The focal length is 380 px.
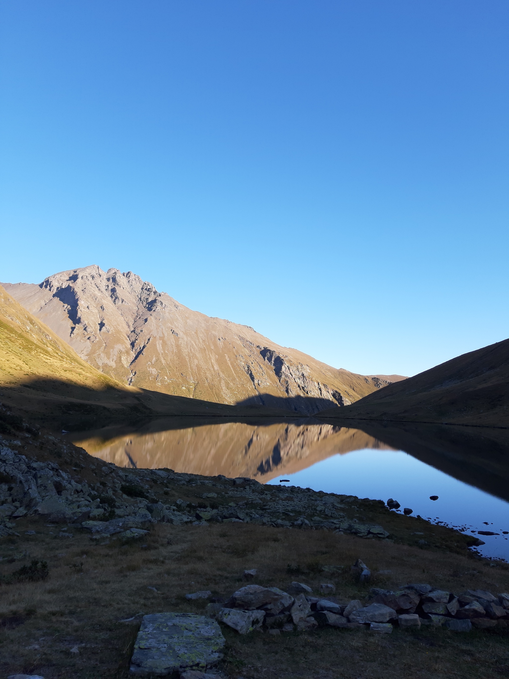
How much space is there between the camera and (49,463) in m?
32.3

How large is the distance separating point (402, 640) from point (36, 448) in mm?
32355

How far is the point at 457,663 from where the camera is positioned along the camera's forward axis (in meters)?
11.5

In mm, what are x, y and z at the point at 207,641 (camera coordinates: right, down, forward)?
(-1377, 8778, 11133)

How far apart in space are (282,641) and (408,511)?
39421 mm

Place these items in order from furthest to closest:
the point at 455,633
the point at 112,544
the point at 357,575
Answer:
the point at 112,544, the point at 357,575, the point at 455,633

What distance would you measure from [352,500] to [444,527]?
11.5 metres

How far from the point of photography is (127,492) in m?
37.6

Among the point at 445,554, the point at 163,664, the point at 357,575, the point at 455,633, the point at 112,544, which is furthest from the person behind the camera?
the point at 445,554

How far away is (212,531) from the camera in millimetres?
27859

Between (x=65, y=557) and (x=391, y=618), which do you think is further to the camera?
(x=65, y=557)

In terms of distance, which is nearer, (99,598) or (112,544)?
(99,598)

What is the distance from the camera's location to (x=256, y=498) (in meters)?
45.2

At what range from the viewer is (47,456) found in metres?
33.8

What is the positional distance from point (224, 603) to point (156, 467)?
2379 inches

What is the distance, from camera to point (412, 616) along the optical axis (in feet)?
44.4

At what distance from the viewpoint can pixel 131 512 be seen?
30.2 metres

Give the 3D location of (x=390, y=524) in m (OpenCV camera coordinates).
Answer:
(13.58, 18.53, 38.28)

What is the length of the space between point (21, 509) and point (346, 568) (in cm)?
2209

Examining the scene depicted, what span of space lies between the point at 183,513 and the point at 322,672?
85.2 feet

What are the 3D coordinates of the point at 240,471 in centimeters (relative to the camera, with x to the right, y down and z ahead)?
(-265, 2529, 7356)

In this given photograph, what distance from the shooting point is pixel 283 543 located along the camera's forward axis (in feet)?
81.9

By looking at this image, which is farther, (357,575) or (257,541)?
(257,541)
